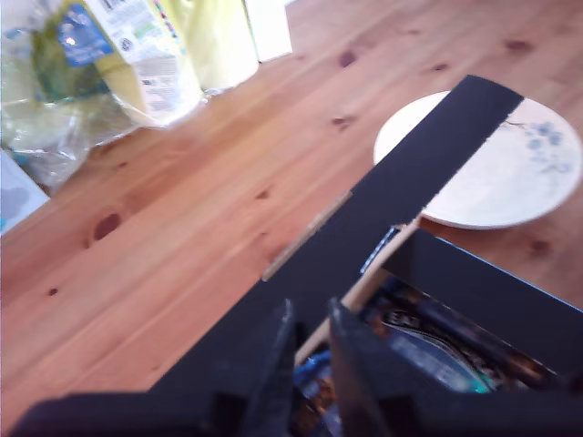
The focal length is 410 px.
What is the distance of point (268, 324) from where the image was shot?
11.2 centimetres

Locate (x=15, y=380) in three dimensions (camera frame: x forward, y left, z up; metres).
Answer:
(0.391, 0.267, -0.149)

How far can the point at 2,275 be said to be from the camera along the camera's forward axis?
47.4cm

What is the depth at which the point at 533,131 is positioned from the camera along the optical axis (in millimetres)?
440

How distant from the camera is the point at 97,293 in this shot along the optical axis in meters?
0.435

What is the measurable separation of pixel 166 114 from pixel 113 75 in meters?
0.081

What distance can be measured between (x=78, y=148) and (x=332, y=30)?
0.423 m

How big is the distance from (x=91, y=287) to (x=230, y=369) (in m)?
0.411

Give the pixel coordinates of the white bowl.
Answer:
(510, 168)

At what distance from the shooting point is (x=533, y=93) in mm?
501

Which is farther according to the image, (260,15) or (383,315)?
(260,15)

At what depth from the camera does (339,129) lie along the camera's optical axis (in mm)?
524

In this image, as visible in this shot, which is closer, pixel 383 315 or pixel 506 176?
pixel 383 315

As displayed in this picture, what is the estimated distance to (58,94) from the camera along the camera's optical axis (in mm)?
498

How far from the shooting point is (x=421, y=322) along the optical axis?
270 millimetres

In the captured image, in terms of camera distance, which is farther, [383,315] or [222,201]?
[222,201]

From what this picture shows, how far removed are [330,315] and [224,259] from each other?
32.6 centimetres

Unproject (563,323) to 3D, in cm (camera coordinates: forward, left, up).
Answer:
(24.6, -15.8, -6.0)
